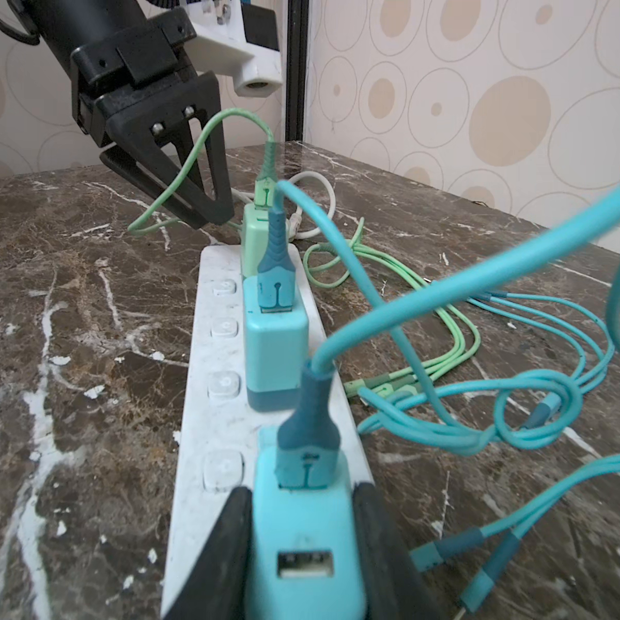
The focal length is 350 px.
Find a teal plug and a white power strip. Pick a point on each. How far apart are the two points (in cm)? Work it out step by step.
Teal plug: at (306, 433), depth ≈ 7.7 cm
White power strip: at (220, 424), depth ≈ 14.7 cm
Gap in the image plane ≈ 4.1 cm
Depth gap = 14.7 - 7.7 = 7.0 cm
Total distance = sqrt(gap in the image plane^2 + depth gap^2) = sqrt(4.1^2 + 7.0^2) = 8.1 cm
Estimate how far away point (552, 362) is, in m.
0.244
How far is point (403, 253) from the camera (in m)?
0.361
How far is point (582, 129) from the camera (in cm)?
42.5
